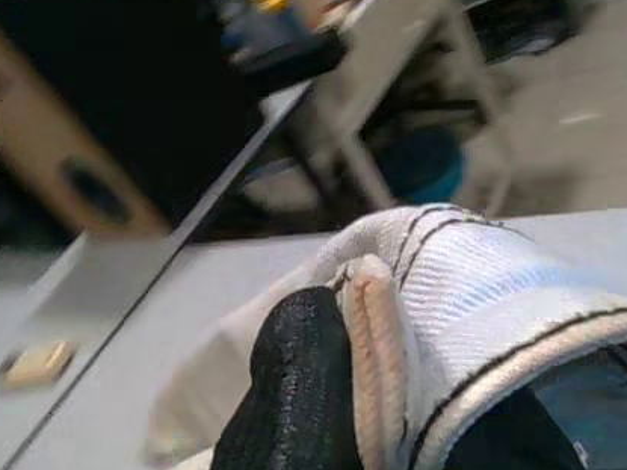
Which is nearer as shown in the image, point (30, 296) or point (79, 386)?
point (79, 386)

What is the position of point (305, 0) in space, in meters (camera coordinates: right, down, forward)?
(-0.014, -0.403, 1.081)

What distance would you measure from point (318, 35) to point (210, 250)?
1.347 feet

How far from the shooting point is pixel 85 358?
68.9 cm

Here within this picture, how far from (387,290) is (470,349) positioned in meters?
0.012

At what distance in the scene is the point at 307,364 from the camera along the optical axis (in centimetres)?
6.4

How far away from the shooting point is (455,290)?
0.251ft

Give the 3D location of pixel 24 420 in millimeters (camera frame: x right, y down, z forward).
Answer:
(-315, 203, 659)

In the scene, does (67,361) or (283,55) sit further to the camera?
(283,55)

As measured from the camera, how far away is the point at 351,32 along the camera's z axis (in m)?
1.055

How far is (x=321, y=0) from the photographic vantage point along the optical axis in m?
1.134

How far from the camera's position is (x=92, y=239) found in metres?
0.949

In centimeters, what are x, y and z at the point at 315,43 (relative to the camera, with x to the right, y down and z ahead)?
(0.2, -28.9, 94.5)

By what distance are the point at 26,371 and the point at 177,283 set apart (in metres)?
0.203

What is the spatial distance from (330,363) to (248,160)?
2.742ft

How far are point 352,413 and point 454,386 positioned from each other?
0.010m

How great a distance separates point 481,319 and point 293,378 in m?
0.022

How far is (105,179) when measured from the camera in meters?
0.799

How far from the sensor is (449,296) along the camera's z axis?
76 mm

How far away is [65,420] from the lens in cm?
61.7
